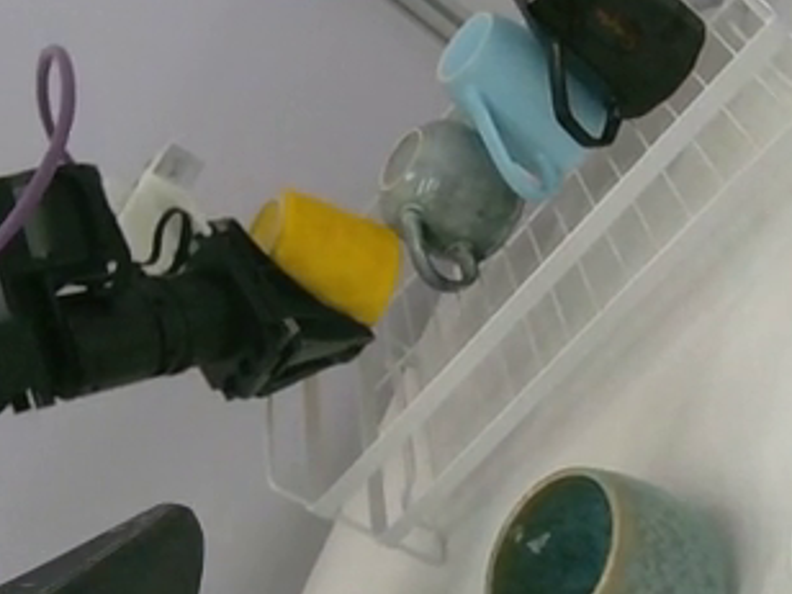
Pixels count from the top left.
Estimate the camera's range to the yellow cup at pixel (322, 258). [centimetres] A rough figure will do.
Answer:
~64 cm
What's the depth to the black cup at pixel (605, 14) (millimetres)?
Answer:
~629 mm
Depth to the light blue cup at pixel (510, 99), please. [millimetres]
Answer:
~675 mm
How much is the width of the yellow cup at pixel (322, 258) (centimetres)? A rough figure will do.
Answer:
~6 cm
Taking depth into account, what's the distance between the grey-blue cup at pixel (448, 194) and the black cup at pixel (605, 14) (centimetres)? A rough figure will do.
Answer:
~16 cm
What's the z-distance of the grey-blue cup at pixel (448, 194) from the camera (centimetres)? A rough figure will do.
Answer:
~71 cm
